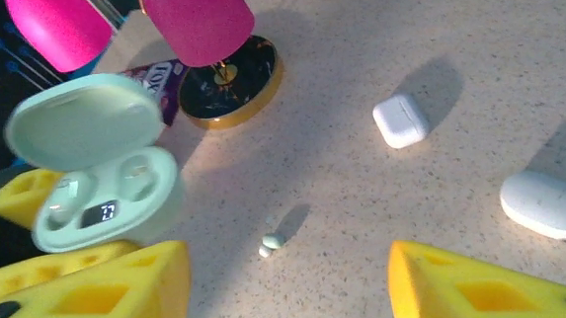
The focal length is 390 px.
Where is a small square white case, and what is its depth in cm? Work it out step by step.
Pixel: (400, 120)
Opposite edges: (381, 131), (420, 110)
Span in pixels = √((420 - 381)² + (131 - 110)²) = 44 px
Physical span ≈ 4.3 cm
Distance = focal length · physical span / span in pixels = 390 · 4.3 / 44 = 38.1 cm
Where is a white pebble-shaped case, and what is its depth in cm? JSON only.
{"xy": [547, 205], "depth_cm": 28.4}
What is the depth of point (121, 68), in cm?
69.8
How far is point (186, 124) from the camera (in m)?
0.537
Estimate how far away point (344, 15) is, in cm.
54.3
